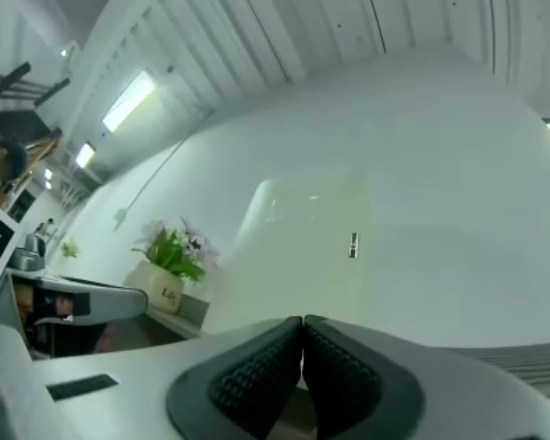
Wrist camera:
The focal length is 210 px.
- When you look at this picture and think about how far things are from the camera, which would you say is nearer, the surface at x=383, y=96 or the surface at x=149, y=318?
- the surface at x=149, y=318
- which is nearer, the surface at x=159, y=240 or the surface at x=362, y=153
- the surface at x=159, y=240
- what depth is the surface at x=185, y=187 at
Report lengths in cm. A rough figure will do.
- approx. 96 cm
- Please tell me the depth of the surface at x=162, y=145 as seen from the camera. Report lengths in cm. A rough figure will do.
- approx. 213 cm
